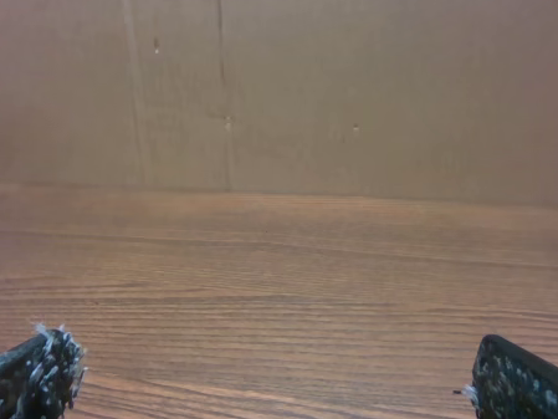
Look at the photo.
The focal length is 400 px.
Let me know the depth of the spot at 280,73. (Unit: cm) 57.2 centimeters
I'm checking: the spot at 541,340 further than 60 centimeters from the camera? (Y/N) N
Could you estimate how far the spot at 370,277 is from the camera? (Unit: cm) 43.6 centimeters
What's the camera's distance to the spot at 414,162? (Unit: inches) 23.4 inches
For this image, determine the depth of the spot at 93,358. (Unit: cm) 34.1 centimeters
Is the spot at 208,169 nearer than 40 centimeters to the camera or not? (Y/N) N
